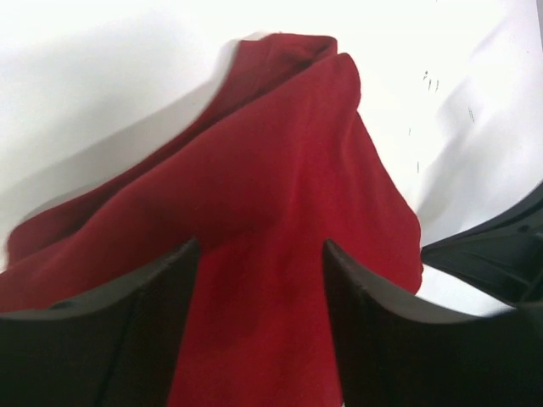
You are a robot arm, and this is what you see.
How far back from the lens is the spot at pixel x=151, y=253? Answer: 14.0 centimeters
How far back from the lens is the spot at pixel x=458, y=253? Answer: 27.2 centimeters
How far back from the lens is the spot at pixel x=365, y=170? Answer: 22.6 centimeters
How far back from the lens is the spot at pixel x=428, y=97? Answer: 32.2 centimeters
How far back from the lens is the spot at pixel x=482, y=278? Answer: 27.2 centimeters
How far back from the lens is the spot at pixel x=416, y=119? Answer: 31.4 centimeters
